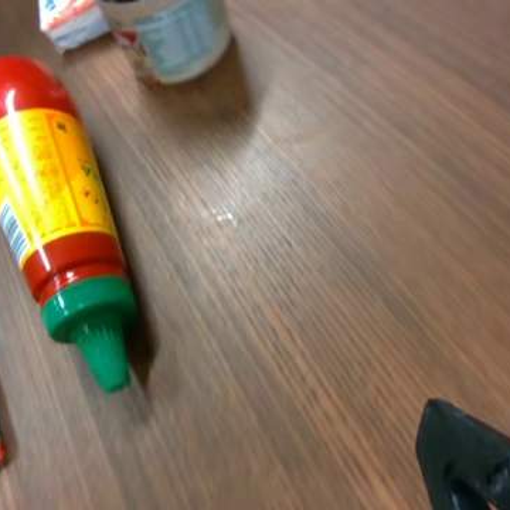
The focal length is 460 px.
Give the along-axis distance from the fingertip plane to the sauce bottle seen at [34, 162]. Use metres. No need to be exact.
0.13 m.
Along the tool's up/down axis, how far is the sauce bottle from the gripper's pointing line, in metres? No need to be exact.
Up 0.02 m.
